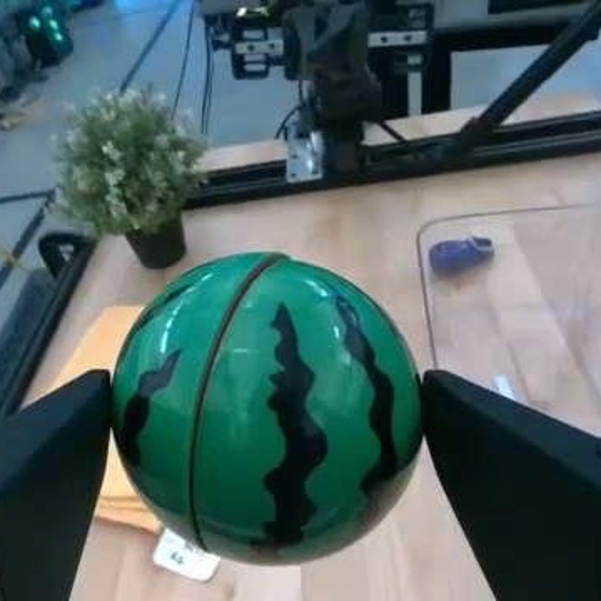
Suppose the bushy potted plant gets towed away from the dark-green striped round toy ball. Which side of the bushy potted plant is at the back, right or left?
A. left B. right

B. right

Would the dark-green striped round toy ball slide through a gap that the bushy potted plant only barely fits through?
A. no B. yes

B. yes

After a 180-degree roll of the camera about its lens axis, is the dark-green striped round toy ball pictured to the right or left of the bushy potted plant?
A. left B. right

A. left

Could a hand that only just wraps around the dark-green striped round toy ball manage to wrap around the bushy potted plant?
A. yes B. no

B. no

